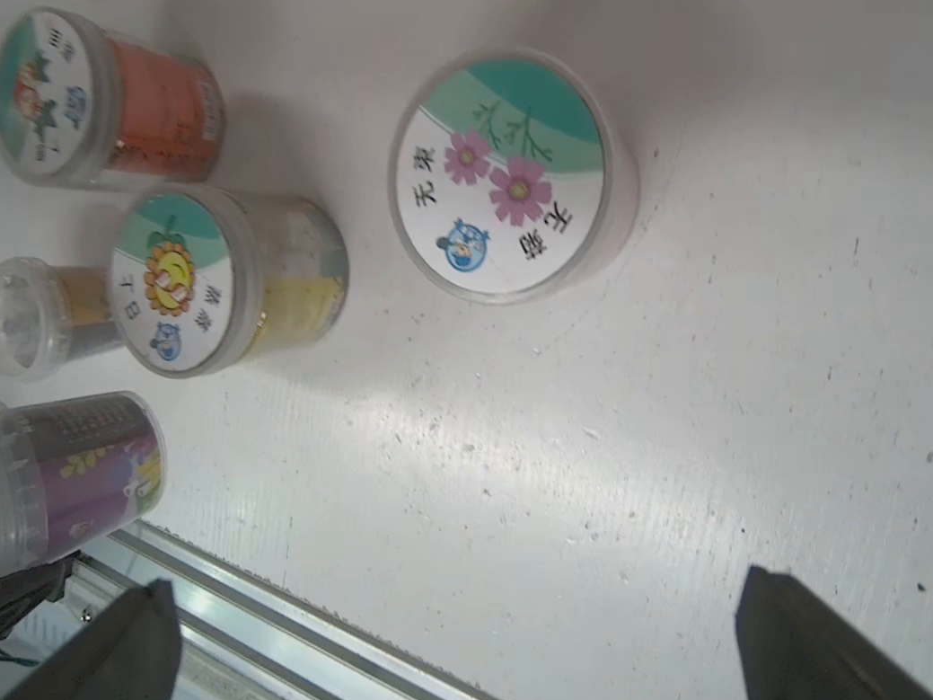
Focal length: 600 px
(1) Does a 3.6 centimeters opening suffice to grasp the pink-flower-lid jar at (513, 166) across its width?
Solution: No
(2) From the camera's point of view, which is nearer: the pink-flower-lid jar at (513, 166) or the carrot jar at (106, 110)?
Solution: The pink-flower-lid jar
